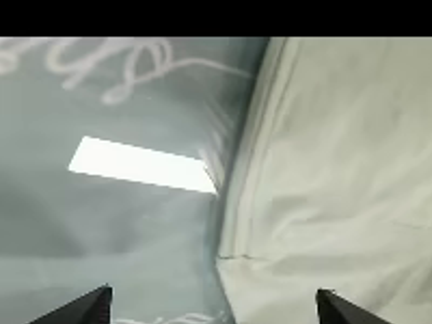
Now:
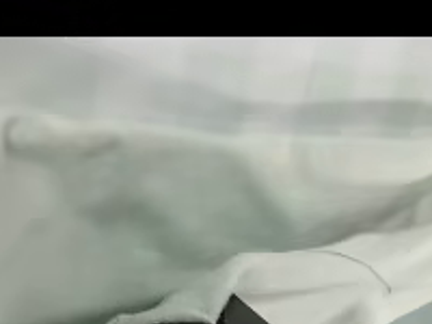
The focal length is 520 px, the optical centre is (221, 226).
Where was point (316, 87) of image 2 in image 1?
out of view
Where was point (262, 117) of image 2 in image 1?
out of view
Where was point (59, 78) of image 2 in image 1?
out of view
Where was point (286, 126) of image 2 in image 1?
out of view
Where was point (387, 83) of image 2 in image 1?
out of view
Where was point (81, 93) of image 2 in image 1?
out of view
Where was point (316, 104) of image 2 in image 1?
out of view
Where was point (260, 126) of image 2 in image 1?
out of view
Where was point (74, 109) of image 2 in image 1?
out of view
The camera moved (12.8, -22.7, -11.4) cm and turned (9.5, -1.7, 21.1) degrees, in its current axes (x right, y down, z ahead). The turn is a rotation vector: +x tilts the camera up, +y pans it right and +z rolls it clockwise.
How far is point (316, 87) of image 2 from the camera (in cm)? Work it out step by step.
Same point in image 1: out of view, so can't triangulate
Estimated depth ~ 28.3 cm
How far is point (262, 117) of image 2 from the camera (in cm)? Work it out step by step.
Same point in image 1: out of view, so can't triangulate
Estimated depth ~ 26.7 cm
